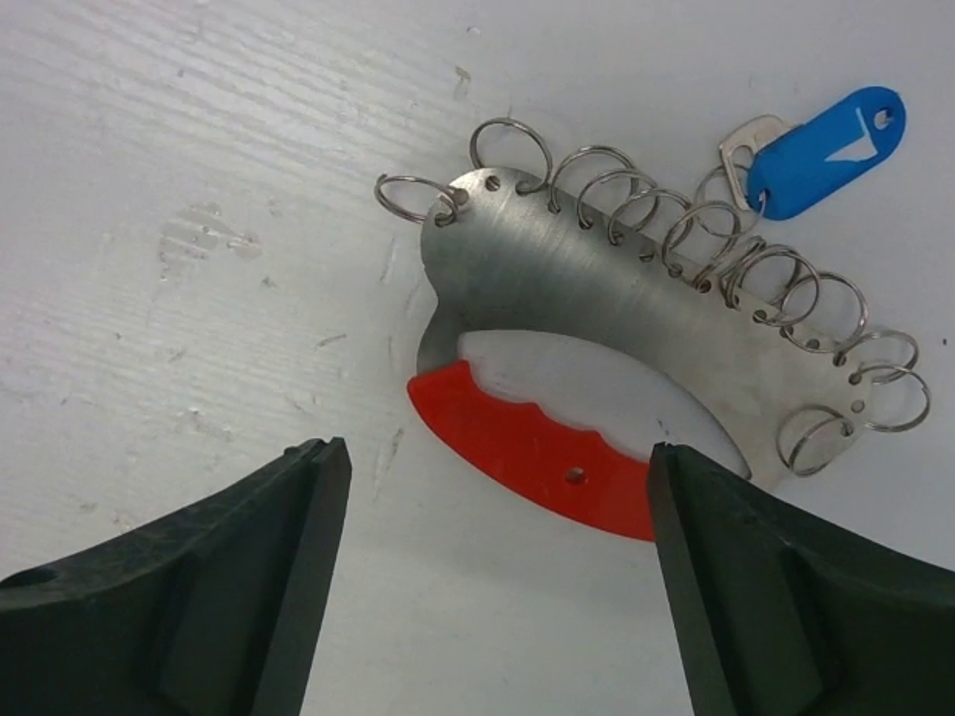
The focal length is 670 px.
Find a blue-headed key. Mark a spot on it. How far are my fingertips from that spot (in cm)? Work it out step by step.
Where the fingertips would meet: at (495, 451), depth: about 14.9 cm
Blue-headed key: at (829, 150), depth: about 18.8 cm
Ahead = object depth - fingertip depth = 18.8 - 14.9 = 3.9 cm
Right of the fingertips: about 9.4 cm
Down from the fingertips: about -8.0 cm
Total distance = sqrt(ahead^2 + right^2 + down^2) = sqrt(3.9^2 + 9.4^2 + (-8.0)^2) = 12.9 cm
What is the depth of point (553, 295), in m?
0.200
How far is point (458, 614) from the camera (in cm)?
23.2
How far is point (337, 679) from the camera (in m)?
0.237
